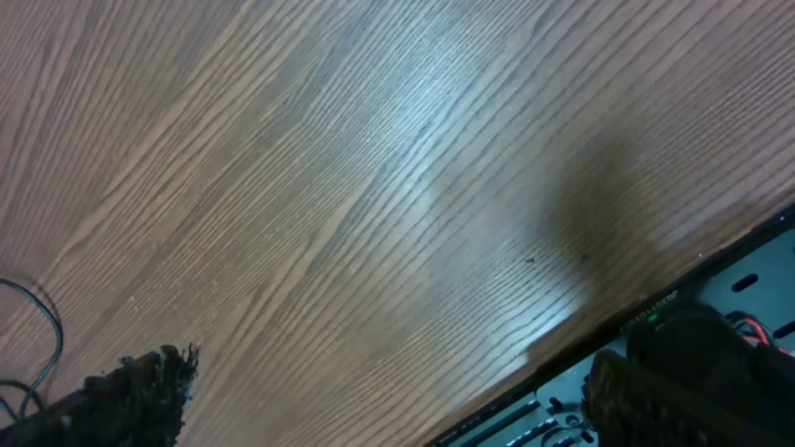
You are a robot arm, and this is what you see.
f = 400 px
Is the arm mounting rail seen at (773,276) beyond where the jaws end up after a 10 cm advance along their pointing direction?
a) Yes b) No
a

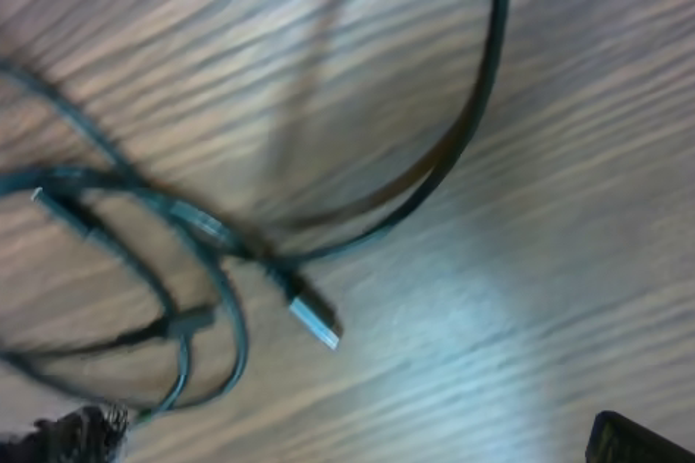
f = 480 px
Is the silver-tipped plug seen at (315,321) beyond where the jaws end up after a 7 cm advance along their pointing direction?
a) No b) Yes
b

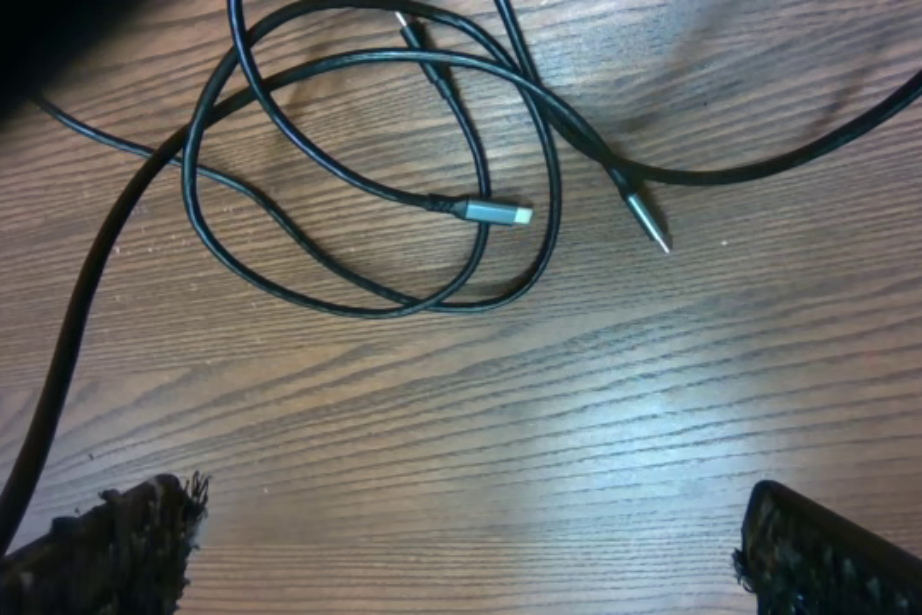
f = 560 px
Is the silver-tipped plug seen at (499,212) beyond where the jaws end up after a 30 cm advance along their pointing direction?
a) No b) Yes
a

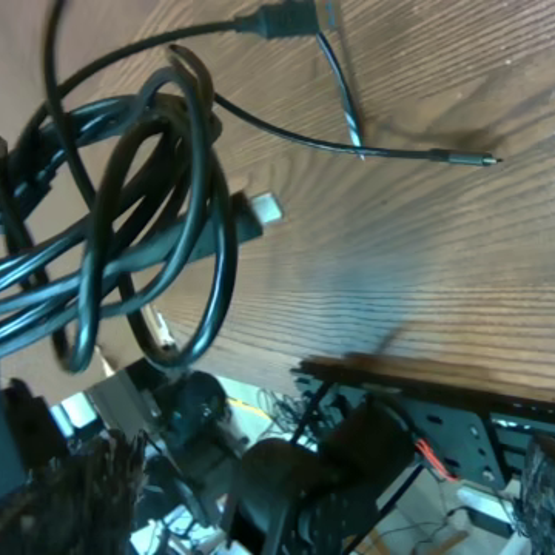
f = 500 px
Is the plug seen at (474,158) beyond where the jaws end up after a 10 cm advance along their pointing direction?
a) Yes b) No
a

